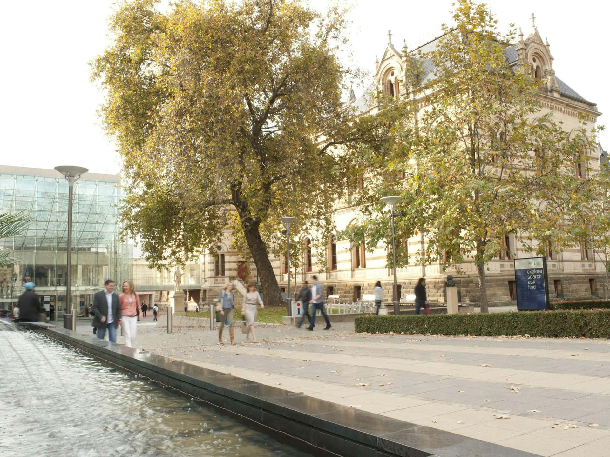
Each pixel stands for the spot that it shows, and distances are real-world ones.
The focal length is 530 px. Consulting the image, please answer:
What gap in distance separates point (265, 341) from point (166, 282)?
170ft

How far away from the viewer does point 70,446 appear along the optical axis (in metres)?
5.36

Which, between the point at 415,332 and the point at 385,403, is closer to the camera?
the point at 385,403

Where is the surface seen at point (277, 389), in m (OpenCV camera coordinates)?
(-0.35, 2.08, 6.86)

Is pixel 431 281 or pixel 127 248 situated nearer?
pixel 431 281

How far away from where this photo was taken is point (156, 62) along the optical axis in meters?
25.3

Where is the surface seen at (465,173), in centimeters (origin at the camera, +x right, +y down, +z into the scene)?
(571, -196, 1897)

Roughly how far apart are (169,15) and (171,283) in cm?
4341

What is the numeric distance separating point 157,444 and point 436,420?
290 centimetres

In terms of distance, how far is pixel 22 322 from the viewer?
65.0 feet

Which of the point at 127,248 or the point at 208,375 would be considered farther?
the point at 127,248

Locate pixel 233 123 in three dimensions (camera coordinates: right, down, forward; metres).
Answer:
(-3.20, -4.73, 24.03)

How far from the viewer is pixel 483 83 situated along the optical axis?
19.5 metres

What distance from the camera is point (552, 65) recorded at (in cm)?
3691

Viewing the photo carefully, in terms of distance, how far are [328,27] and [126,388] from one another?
2334 cm

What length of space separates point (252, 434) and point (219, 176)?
18.9 meters

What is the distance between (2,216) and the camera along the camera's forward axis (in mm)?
7656

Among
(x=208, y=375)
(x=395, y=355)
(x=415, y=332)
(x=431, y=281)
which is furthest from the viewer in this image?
(x=431, y=281)

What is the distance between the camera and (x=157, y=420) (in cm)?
638

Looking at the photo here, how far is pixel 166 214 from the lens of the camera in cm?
2767

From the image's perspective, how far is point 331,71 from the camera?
25828 millimetres

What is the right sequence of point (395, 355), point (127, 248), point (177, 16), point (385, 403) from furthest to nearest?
1. point (127, 248)
2. point (177, 16)
3. point (395, 355)
4. point (385, 403)

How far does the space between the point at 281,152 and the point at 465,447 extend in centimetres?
2222
